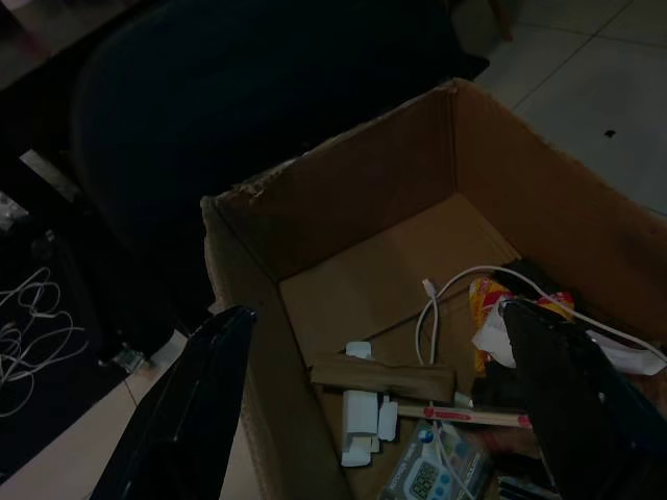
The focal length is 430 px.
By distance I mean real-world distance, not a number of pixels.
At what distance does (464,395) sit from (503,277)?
0.13 meters

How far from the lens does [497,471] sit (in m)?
0.35

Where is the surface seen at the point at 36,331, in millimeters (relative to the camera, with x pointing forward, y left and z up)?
(1226, 881, -243)

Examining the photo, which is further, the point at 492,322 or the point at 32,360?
the point at 32,360

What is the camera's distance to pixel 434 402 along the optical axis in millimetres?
407

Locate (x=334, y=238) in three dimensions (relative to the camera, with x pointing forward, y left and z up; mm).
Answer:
(543, 7, 13)

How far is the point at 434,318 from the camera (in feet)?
1.54

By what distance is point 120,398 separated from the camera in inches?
40.64

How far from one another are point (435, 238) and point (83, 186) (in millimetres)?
396

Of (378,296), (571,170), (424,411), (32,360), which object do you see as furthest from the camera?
(32,360)

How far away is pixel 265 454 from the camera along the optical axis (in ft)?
0.87

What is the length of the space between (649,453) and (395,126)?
42.7cm

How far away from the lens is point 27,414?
1.07m

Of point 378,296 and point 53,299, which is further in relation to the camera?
point 53,299

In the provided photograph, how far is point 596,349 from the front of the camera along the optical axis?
3.14 inches

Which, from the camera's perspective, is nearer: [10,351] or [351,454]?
[351,454]

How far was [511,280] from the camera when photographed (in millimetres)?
449

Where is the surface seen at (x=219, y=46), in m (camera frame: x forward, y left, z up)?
(0.404, 0.115, 0.193)

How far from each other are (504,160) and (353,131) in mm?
157

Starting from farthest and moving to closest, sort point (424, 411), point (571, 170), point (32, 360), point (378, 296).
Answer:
point (32, 360), point (378, 296), point (424, 411), point (571, 170)

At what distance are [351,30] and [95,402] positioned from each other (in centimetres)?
105.9

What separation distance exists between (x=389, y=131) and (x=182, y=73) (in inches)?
8.45

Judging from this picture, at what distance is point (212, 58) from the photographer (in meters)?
0.41
